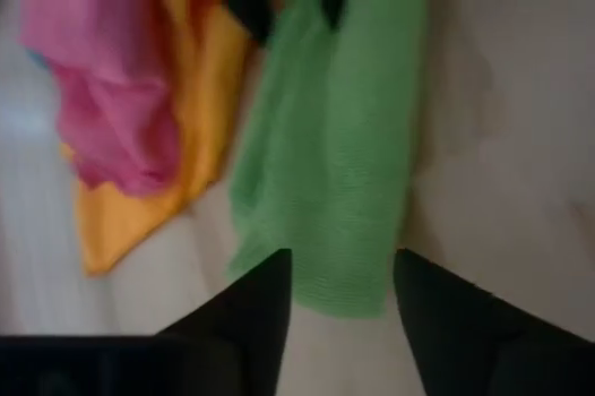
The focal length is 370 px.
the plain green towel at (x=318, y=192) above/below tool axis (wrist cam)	up by 1.1cm
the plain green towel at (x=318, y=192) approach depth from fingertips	4.2cm
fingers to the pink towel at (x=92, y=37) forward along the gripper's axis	10.8cm
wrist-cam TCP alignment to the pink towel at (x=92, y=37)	left by 12.6cm, up by 7.3cm
